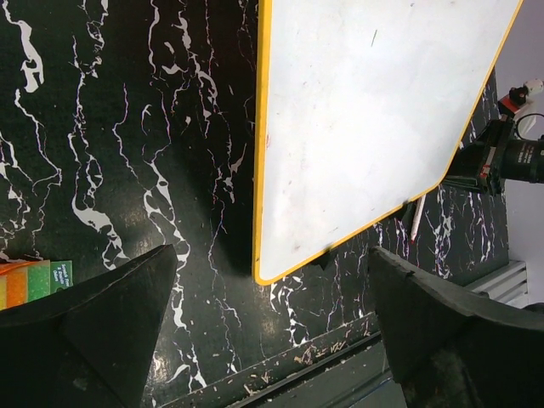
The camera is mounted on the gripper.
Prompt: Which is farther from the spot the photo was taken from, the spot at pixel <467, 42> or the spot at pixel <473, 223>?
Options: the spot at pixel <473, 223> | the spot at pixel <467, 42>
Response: the spot at pixel <473, 223>

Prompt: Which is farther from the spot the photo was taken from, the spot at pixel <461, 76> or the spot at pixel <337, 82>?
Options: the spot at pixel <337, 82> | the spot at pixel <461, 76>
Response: the spot at pixel <461, 76>

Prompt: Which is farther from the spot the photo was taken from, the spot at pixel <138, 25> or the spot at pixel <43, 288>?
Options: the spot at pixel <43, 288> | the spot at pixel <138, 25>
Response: the spot at pixel <138, 25>

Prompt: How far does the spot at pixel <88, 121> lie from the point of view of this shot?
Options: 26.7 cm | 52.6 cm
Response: 26.7 cm

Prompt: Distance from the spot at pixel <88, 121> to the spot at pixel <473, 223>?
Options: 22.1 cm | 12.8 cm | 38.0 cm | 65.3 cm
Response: 65.3 cm

